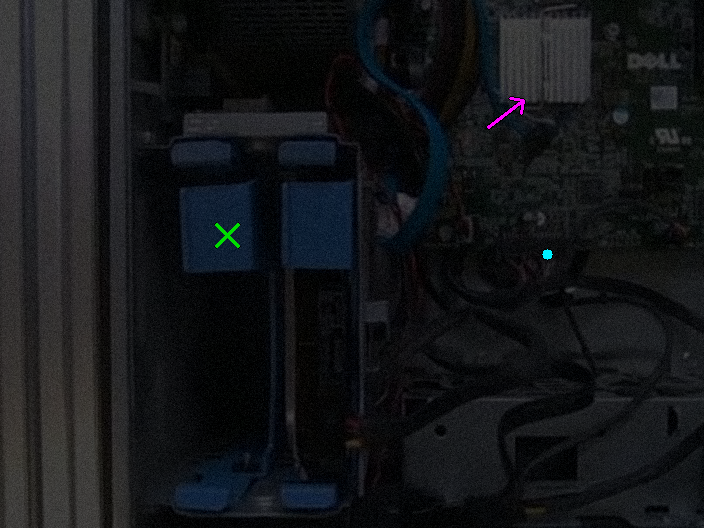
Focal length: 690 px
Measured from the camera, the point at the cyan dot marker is 13.1 inches away.
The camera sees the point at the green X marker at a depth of 8.4 inches.
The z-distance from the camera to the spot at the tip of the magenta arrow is 13.3 inches.
